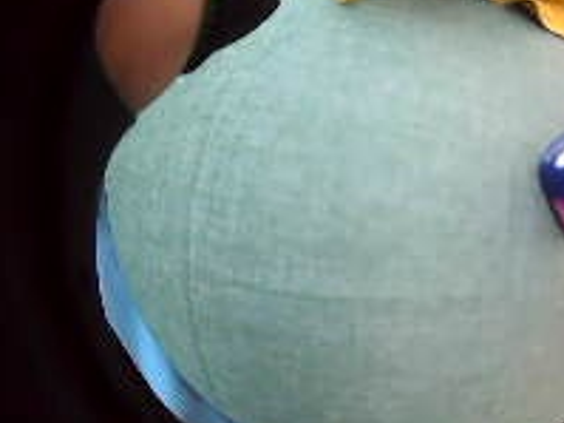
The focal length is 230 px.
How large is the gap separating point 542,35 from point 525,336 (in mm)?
295

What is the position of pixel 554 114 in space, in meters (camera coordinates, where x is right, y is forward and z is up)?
(0.204, 0.077, 0.075)

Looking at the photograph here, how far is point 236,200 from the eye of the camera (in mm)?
136

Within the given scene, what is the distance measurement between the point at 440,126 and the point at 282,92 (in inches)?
3.96

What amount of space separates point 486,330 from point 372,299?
0.253 feet

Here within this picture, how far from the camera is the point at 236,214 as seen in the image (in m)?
0.136

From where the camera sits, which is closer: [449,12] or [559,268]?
[559,268]

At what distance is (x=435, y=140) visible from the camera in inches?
4.20

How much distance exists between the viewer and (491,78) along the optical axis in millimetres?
95

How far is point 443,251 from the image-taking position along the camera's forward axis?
10.3 centimetres

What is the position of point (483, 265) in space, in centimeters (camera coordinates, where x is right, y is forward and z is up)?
(10.8, 9.6, -3.8)

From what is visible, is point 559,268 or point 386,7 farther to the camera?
point 386,7

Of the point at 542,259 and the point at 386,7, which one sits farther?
the point at 386,7

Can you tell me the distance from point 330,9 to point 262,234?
159 millimetres

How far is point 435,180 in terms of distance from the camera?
0.348 feet

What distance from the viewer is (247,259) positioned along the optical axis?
13.3 centimetres

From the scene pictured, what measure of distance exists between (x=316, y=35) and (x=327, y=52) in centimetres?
1.9

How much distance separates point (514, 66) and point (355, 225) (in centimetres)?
18.1

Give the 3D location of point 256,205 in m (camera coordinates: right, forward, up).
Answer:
(-0.014, 0.133, 0.003)

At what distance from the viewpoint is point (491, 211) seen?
0.312ft

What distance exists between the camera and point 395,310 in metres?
0.110
